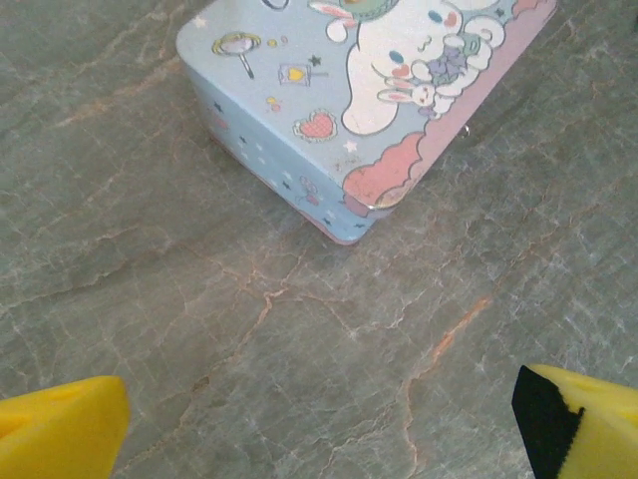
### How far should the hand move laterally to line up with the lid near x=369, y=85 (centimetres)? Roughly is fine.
Just about 2 cm right.

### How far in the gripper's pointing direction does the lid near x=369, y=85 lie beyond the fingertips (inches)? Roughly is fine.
5 in from the fingertips.

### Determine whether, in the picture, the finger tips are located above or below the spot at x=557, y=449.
In the picture, the finger tips are above the spot at x=557, y=449.

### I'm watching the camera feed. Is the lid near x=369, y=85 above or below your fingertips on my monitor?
The lid near x=369, y=85 appears above the fingertips in the camera image.

